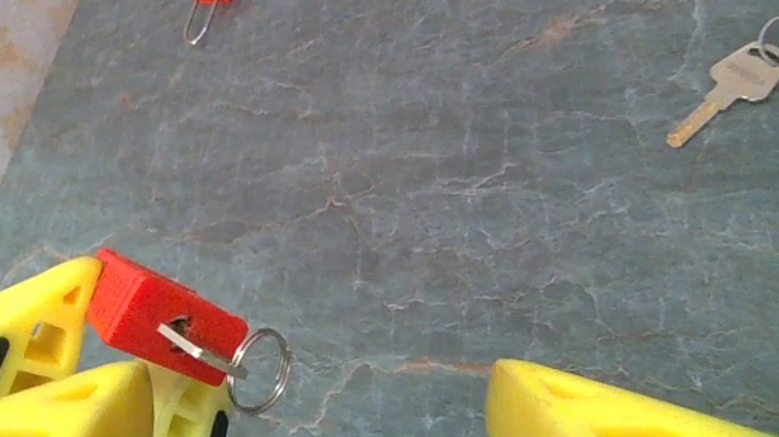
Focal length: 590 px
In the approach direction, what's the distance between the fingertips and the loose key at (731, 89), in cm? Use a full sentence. In the gripper's forward direction, the gap from the tips to the loose key at (731, 89) measures 15.8 cm.
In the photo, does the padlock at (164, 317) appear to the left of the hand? Yes.
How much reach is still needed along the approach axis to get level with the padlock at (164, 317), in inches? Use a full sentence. The remaining forward travel before the fingers are even with the padlock at (164, 317) is 2.2 in.
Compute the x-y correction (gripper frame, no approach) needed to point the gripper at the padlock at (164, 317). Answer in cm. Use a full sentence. To line the gripper up with the padlock at (164, 317) in its own frame, it should move 4.2 cm to the left and 3.4 cm down.
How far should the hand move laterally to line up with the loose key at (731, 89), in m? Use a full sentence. The lateral move that lines the hand up with the loose key at (731, 89) is 0.167 m to the right.
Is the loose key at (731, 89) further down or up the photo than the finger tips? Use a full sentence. In the photo, the loose key at (731, 89) appears further up.
